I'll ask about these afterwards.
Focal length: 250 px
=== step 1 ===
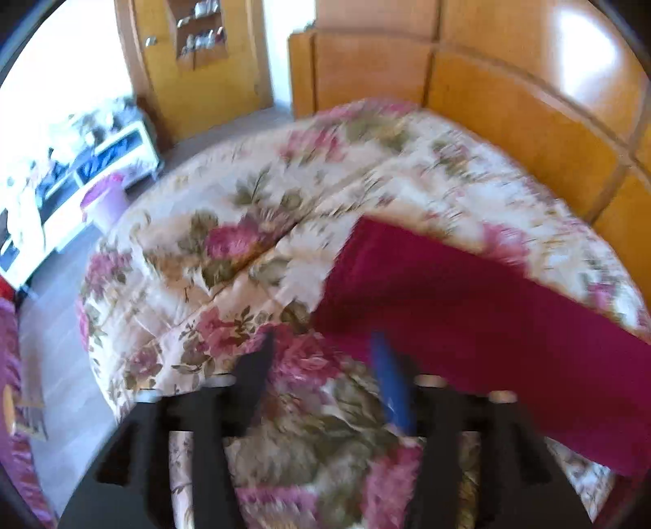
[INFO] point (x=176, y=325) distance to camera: 15.5 centimetres
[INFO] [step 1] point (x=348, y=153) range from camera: 26.4 centimetres
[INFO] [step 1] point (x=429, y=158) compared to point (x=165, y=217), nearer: Point (x=165, y=217)
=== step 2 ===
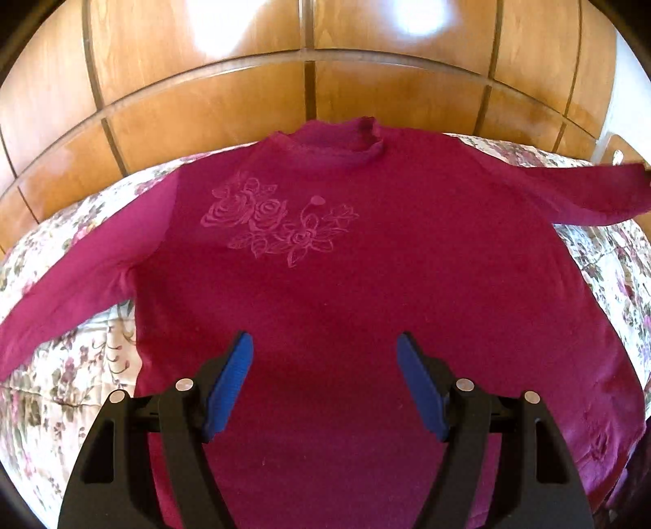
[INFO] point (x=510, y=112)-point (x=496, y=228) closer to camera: Point (x=496, y=228)
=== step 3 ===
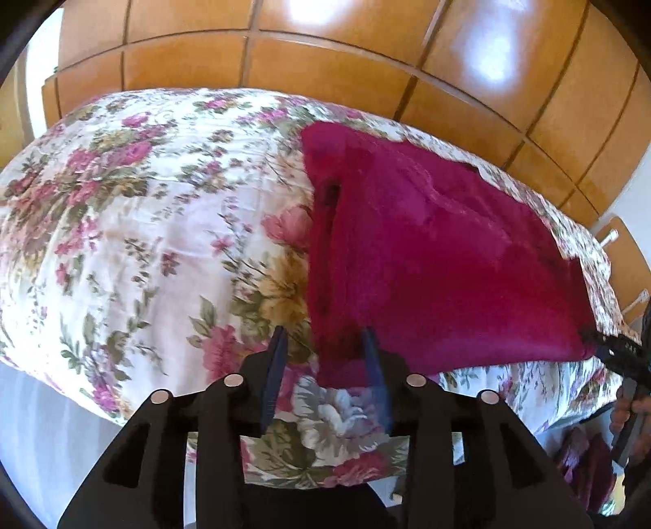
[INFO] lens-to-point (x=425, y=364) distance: 14.0 centimetres
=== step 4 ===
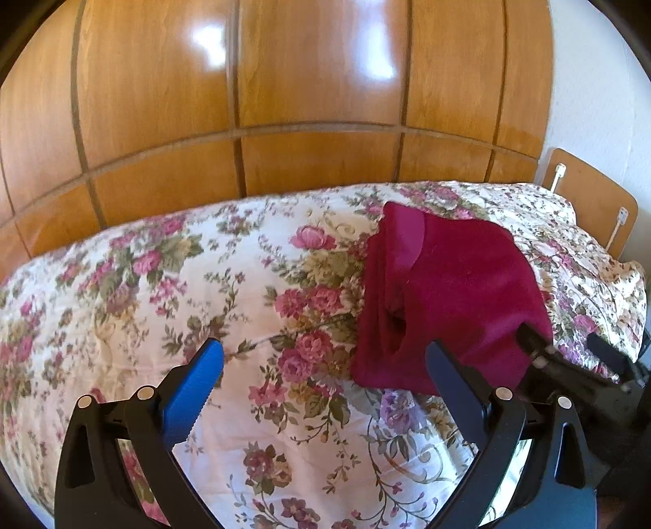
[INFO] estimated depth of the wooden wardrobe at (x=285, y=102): 43.4 centimetres
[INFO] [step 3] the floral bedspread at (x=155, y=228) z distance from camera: 16.5 centimetres
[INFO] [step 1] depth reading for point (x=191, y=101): 134.9 centimetres
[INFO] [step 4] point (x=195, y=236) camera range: 36.8 centimetres
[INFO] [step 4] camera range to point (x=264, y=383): 19.6 centimetres
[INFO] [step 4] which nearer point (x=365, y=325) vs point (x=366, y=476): Point (x=366, y=476)
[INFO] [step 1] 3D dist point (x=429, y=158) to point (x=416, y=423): 28.6 centimetres
